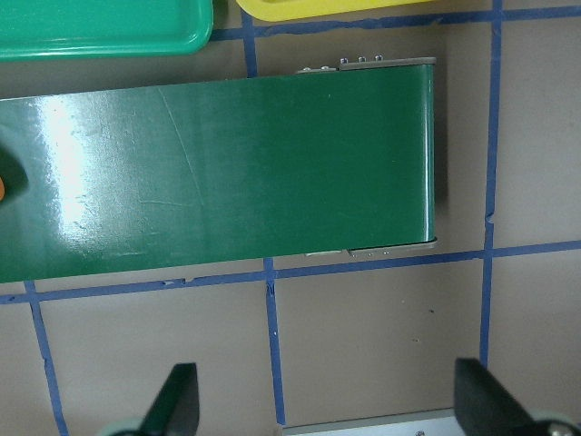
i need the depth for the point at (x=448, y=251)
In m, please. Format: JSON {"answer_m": 0.455}
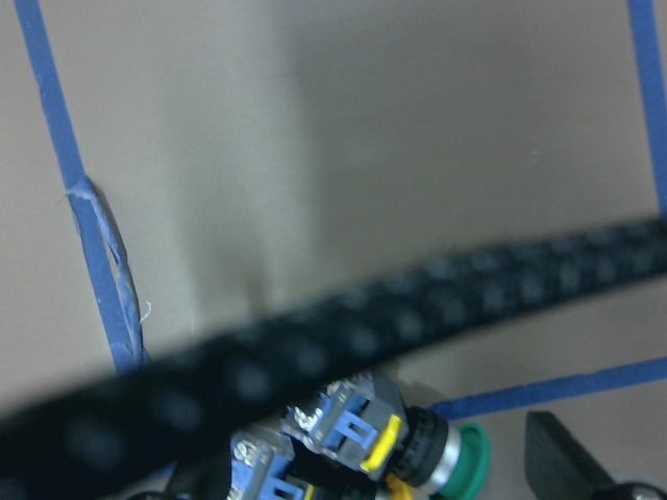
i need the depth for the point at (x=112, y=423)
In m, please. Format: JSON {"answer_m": 0.164}
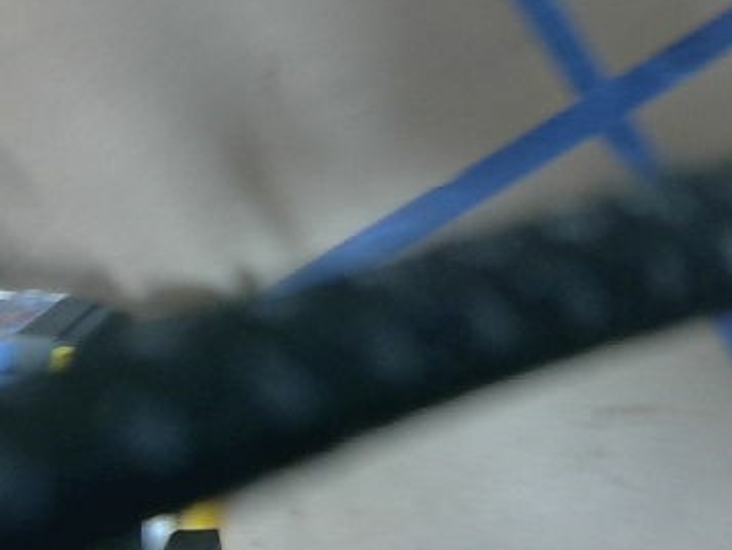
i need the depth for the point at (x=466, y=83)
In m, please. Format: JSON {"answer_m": 0.250}
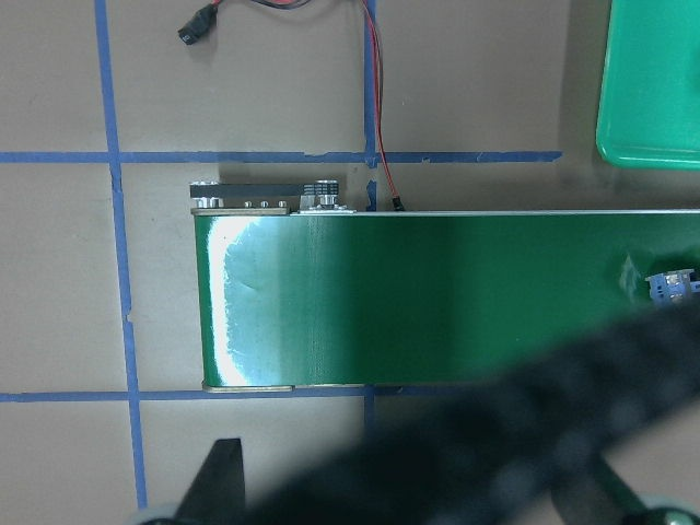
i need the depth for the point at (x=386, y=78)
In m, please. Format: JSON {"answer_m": 0.470}
